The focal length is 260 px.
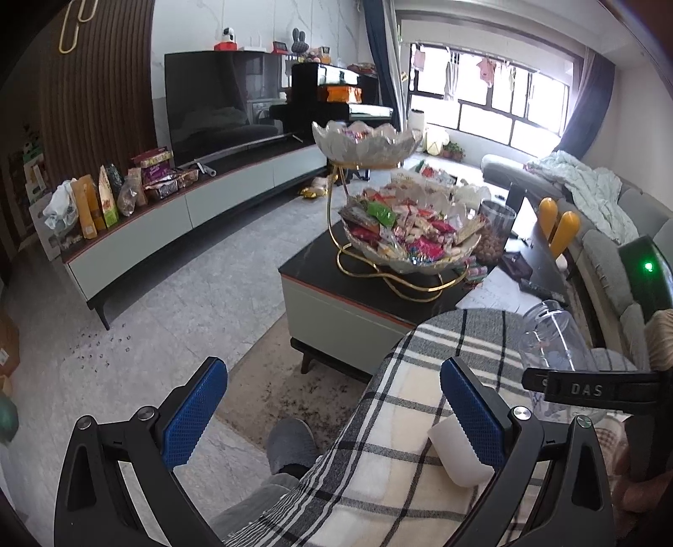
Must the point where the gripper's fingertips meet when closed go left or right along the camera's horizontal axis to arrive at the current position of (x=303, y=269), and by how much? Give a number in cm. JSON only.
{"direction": "left", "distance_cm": 6.0}

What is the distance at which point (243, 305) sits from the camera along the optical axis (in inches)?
39.70

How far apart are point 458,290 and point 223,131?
159.7 cm

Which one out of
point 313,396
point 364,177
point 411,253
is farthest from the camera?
point 364,177

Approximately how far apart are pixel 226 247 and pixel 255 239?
16.9cm

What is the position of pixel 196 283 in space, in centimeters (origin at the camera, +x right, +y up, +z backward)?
(-64.5, 1.0, -110.1)

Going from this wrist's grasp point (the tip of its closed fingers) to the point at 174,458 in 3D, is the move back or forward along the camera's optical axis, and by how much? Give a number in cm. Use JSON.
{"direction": "back", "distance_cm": 7.6}

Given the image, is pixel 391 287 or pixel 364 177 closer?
pixel 391 287

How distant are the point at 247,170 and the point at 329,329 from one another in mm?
1178

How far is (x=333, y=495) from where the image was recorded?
16.3 centimetres

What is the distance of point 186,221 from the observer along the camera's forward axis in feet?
3.571

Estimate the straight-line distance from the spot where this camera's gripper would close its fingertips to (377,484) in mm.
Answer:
139

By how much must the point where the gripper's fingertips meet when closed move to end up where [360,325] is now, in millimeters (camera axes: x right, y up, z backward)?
(52, -40, -353)

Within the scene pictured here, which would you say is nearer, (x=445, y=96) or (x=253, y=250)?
(x=253, y=250)

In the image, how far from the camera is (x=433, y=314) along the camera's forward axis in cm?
43.2

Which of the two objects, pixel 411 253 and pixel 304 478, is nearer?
pixel 304 478

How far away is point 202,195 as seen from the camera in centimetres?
111.4

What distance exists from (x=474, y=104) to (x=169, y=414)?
4752 mm

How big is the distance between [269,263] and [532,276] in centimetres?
108.9

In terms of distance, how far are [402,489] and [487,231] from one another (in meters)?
0.583

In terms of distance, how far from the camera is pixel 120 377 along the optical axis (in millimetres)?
678

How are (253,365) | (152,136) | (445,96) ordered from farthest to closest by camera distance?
(445,96) → (152,136) → (253,365)

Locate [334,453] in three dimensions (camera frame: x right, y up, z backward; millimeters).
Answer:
(1, -152, -200)

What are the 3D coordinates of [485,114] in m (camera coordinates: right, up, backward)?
(2.476, 2.795, -2.973)

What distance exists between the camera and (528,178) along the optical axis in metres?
1.572

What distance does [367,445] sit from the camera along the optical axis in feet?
0.639

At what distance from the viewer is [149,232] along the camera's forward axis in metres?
0.920
